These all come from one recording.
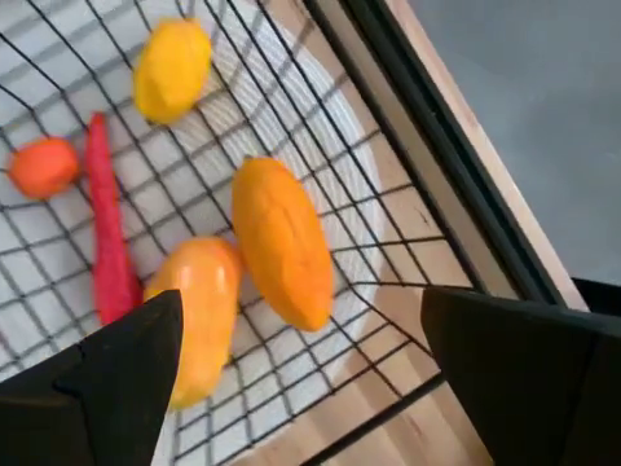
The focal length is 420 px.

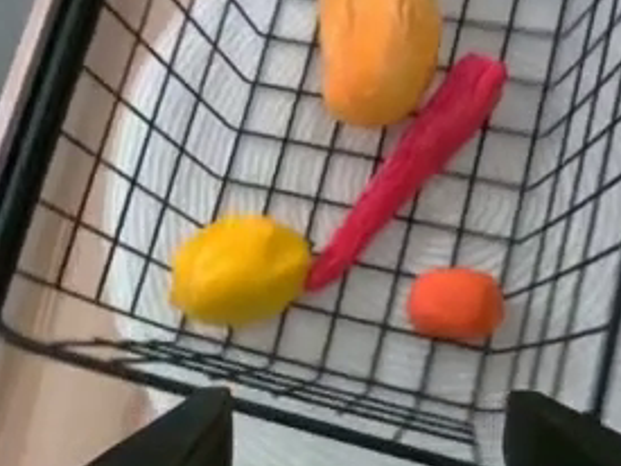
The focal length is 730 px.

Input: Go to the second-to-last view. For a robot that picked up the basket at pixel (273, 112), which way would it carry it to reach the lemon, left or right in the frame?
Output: Left.
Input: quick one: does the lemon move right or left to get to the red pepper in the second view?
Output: Right.
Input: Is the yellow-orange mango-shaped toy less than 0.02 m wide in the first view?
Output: No.
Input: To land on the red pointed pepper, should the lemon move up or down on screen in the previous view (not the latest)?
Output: Down.
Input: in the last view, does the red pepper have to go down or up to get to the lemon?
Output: Down.
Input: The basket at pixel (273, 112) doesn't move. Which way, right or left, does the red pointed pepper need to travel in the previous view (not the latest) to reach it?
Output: Right.
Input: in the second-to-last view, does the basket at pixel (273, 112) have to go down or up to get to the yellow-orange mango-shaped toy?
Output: Down.
